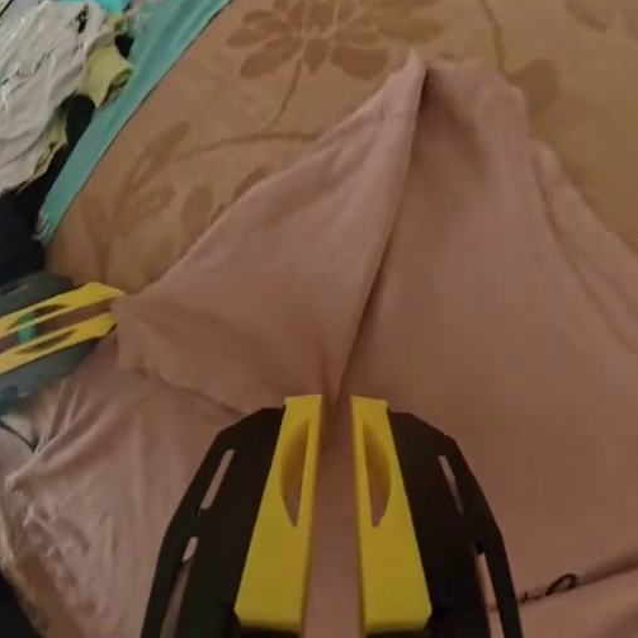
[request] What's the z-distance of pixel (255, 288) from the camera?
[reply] 275 mm
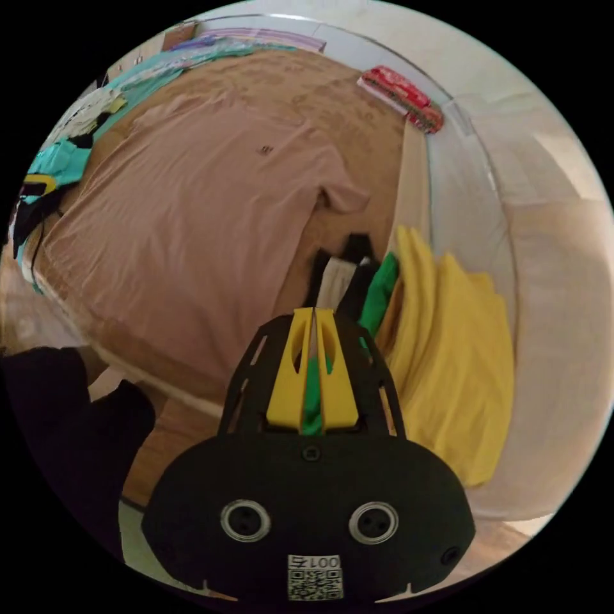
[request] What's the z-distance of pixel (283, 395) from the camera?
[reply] 68 mm
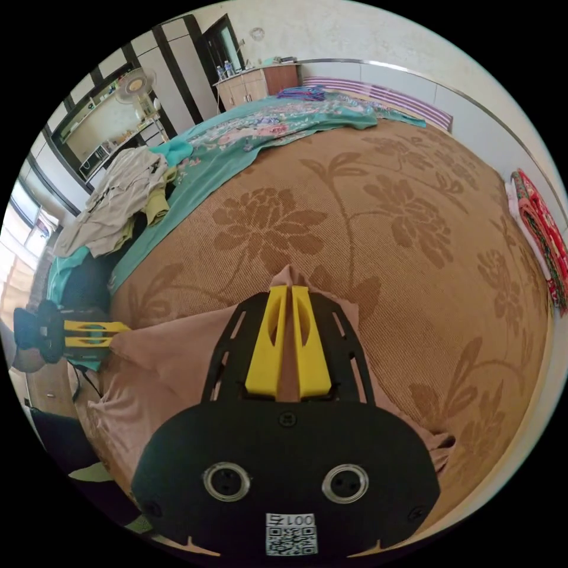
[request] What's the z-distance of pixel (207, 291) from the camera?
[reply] 259 mm
